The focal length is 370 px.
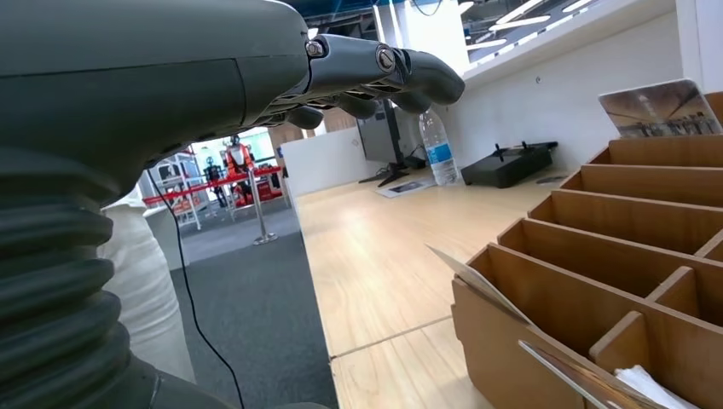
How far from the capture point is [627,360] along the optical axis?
121mm

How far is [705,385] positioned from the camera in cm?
10.9
